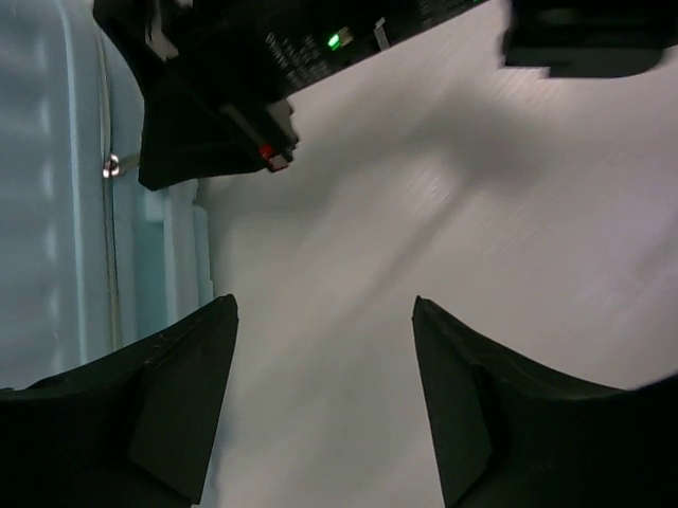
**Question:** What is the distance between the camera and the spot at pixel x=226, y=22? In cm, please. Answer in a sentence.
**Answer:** The depth of the spot at pixel x=226, y=22 is 14.2 cm.

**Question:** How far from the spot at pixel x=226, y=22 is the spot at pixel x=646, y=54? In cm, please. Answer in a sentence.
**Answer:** The spot at pixel x=646, y=54 and the spot at pixel x=226, y=22 are 14.1 cm apart.

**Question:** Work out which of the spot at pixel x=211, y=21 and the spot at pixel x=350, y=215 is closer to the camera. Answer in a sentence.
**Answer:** Depth-wise, of the spot at pixel x=211, y=21 and the spot at pixel x=350, y=215, the nearer is the spot at pixel x=211, y=21.

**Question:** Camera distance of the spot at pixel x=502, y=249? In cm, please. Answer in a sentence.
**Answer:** The camera sees the spot at pixel x=502, y=249 at a depth of 30.6 cm.

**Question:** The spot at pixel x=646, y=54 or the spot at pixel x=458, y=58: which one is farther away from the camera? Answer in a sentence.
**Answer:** Ranking the spot at pixel x=646, y=54 and the spot at pixel x=458, y=58 by depth, the farther comes out as the spot at pixel x=458, y=58.

